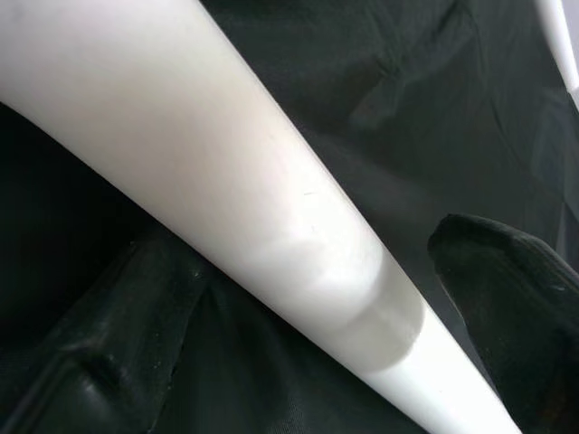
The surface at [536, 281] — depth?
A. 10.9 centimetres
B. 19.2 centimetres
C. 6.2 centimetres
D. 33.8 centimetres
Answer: C. 6.2 centimetres
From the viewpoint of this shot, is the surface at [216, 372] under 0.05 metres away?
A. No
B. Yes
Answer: A. No
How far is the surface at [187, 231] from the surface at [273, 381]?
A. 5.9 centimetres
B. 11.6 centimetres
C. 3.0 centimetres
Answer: A. 5.9 centimetres
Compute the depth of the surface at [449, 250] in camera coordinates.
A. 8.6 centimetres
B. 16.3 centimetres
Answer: A. 8.6 centimetres
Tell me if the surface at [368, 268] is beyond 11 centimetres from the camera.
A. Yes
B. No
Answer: B. No
